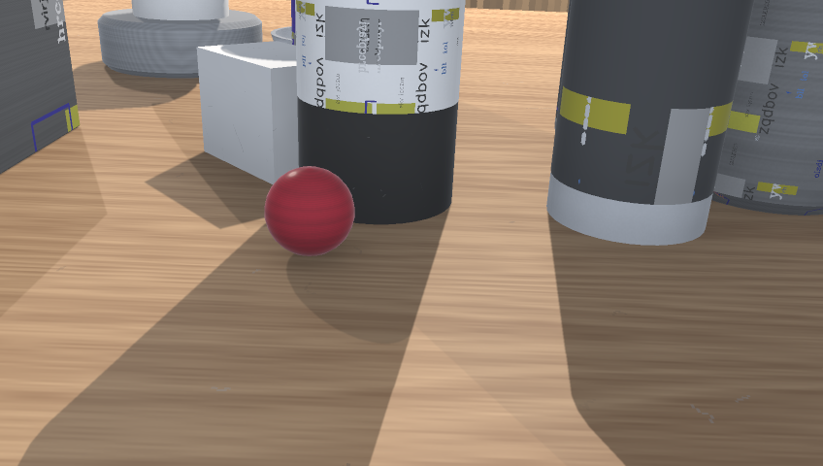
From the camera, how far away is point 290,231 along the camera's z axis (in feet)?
0.709

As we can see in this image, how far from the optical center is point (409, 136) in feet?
0.812

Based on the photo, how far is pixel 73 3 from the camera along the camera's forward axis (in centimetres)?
86.8

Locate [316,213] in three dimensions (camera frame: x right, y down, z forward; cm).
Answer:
(-2.8, -0.6, 21.4)

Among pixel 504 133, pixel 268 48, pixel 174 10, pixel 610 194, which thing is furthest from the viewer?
pixel 174 10

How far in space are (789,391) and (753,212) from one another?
0.432 feet

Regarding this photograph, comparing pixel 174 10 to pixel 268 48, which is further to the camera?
pixel 174 10

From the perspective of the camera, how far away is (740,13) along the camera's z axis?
0.742 ft

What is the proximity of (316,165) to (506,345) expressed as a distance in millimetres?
107

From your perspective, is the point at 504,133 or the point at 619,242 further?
the point at 504,133

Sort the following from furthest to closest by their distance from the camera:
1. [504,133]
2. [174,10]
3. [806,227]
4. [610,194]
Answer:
[174,10], [504,133], [806,227], [610,194]

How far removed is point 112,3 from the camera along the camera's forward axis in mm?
885

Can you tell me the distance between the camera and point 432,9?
23.5cm

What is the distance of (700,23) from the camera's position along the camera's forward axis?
0.727 ft

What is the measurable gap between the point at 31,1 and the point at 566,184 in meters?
0.239

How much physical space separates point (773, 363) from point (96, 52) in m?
0.532

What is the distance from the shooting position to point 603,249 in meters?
0.245

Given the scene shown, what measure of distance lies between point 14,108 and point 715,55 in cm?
27.0

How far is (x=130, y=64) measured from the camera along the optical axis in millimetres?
478

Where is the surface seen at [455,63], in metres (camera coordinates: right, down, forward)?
(0.015, -0.059, 0.253)

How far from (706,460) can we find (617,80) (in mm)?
129

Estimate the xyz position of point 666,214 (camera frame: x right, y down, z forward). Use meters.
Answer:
(0.087, -0.006, 0.246)
